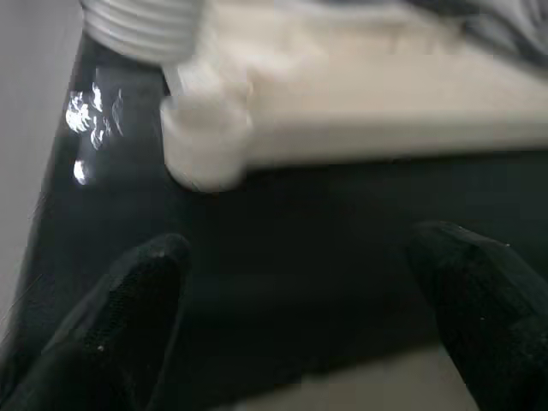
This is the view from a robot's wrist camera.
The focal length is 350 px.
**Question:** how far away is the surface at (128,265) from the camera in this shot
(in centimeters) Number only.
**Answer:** 7.5

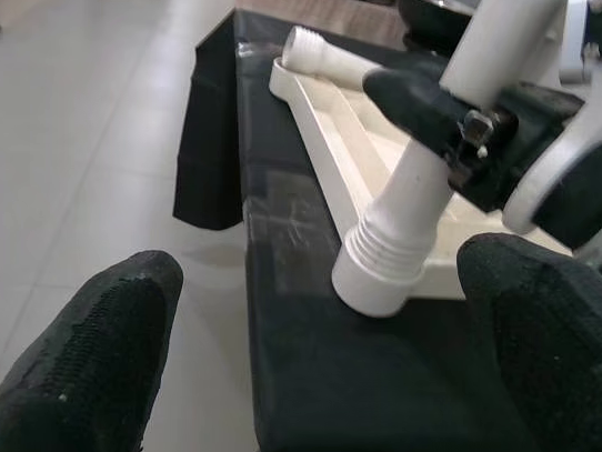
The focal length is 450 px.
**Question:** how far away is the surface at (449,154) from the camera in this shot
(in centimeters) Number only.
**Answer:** 20.9

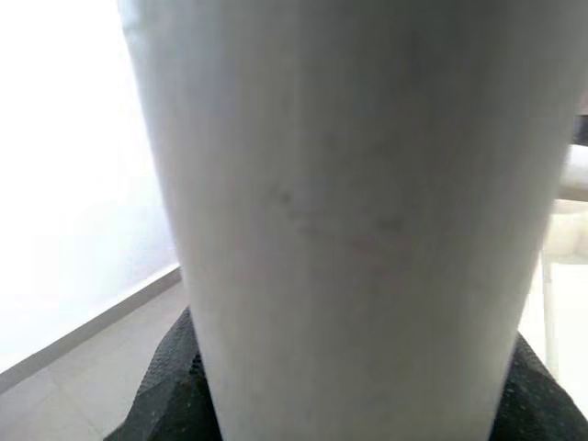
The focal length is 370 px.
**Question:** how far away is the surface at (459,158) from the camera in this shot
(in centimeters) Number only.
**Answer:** 4.5

